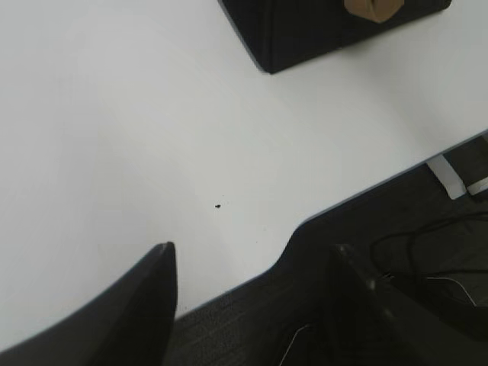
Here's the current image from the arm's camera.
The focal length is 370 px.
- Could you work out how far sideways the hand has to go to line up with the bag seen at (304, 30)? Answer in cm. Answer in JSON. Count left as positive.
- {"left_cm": -5.5}
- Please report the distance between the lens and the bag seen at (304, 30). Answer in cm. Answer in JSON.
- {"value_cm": 37.0}
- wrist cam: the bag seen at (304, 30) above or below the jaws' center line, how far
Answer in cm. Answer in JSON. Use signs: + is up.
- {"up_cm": 6.8}
